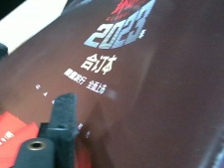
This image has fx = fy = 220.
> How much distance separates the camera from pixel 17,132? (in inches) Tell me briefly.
Estimated at 4.9 inches.
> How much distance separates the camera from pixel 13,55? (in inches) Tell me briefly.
Estimated at 8.1 inches.
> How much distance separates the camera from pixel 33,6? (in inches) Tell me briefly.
Estimated at 13.7 inches.
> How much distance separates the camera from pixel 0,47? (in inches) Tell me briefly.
Estimated at 7.9 inches.
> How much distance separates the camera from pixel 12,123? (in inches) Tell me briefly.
Estimated at 5.4 inches.
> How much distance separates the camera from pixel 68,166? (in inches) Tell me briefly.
Estimated at 3.0 inches.
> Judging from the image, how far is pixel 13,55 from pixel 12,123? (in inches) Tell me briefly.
Straight line: 3.7 inches.
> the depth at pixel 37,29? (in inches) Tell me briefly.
Roughly 11.5 inches.
